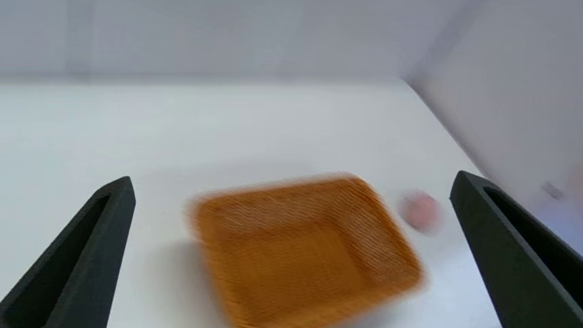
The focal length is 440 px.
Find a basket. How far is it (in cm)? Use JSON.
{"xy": [310, 257], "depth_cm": 61.4}
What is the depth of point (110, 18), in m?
0.594
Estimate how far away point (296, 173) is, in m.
0.723
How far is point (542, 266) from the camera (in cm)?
8.7
